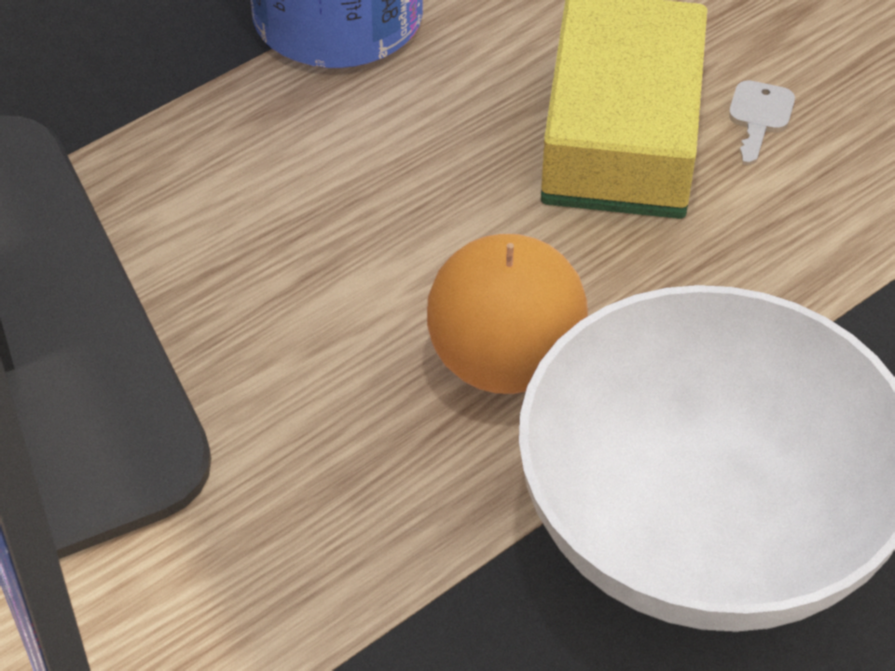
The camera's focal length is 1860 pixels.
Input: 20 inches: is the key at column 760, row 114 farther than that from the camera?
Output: Yes
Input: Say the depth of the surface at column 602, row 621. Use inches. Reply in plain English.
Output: The surface at column 602, row 621 sits about 25.5 inches away.
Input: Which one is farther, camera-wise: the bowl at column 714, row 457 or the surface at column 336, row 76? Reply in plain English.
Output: The surface at column 336, row 76 lies farther out.
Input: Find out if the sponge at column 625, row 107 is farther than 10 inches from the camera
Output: Yes
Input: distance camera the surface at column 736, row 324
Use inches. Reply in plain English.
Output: The surface at column 736, row 324 sits about 27.0 inches away.
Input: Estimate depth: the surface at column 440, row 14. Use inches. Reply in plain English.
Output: About 33.3 inches from the camera.
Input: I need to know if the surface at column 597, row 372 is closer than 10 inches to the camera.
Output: No
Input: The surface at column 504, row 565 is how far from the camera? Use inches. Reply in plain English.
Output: 26.0 inches.
